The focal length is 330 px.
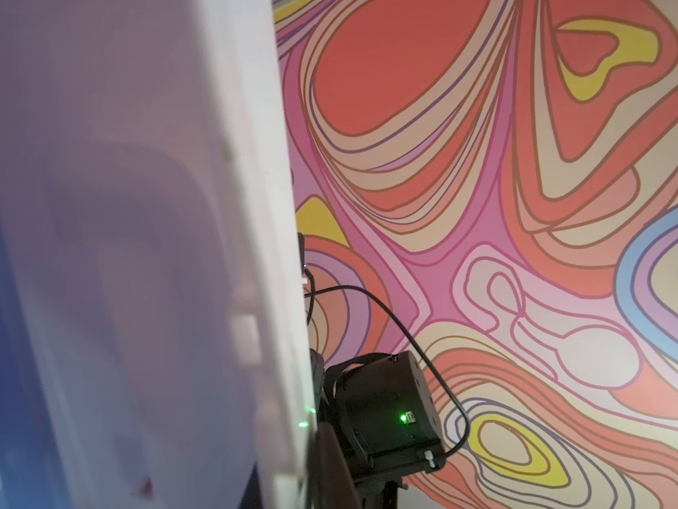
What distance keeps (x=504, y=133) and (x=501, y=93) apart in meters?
0.049

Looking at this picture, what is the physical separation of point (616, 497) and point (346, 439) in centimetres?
53.7

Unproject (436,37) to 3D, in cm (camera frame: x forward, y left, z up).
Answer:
(48.9, -13.0, 28.1)

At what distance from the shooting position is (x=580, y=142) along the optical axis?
0.480 metres

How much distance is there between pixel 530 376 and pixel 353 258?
0.303 meters

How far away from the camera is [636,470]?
0.526 m

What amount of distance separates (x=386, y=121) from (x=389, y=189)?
93 millimetres

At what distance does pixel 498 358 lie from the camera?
537 mm

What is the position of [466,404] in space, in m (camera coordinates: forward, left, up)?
(0.556, -0.195, -0.221)

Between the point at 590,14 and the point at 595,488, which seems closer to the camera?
the point at 590,14

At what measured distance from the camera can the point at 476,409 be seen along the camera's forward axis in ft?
1.820

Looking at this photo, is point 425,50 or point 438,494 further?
point 438,494

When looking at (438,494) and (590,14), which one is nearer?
(590,14)

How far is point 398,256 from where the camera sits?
0.540 m

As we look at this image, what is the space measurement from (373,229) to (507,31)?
29.6cm

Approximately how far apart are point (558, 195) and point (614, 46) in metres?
0.174

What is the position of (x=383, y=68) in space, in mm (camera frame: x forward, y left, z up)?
(505, -62, 254)

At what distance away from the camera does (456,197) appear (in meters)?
0.513

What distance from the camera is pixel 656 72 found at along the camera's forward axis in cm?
46.0

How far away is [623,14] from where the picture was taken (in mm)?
458

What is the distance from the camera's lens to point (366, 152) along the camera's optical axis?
527 millimetres
